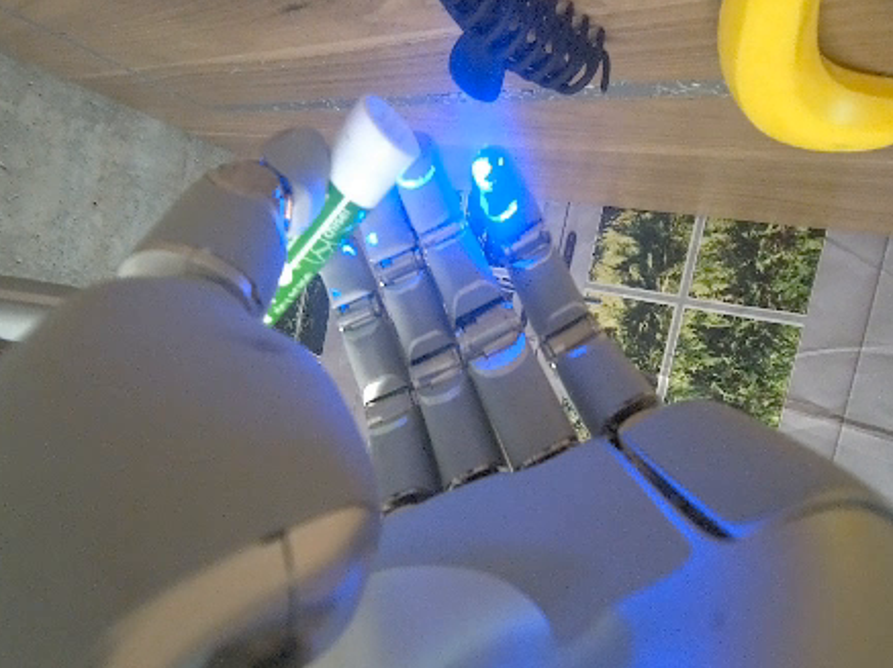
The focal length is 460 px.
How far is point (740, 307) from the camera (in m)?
0.496
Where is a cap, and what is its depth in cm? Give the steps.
Location: (374, 154)
Endpoints: (340, 189), (398, 115)
Span in pixels = √((398 - 340)² + (189 - 115)²) = 94 px
Actual span ≈ 2.4 cm
Distance = focal length · actual span / span in pixels = 460 · 2.4 / 94 = 11.7 cm
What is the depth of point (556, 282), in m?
0.127
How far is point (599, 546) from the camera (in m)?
0.067
